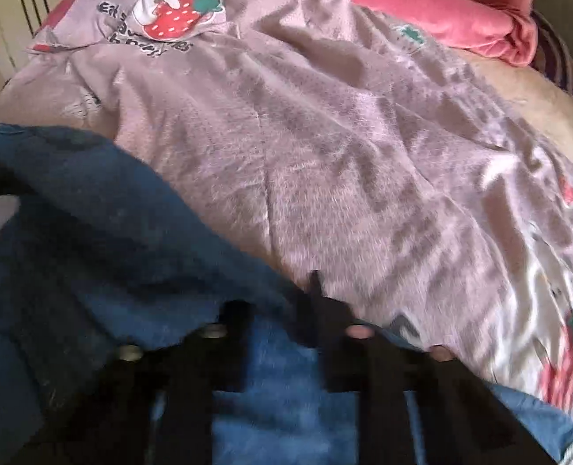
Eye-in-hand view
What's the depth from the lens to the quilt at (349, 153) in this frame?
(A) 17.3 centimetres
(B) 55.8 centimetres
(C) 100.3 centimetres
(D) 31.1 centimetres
(A)
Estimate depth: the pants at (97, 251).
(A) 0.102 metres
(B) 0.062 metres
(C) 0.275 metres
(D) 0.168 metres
(A)
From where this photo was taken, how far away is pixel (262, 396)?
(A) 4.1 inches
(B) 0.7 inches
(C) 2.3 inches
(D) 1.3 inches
(A)
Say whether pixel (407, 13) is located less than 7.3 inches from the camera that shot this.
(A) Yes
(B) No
(B)
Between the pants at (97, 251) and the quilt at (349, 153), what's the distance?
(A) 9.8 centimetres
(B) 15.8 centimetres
(B)
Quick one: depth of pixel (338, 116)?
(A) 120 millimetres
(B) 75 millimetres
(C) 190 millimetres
(C)
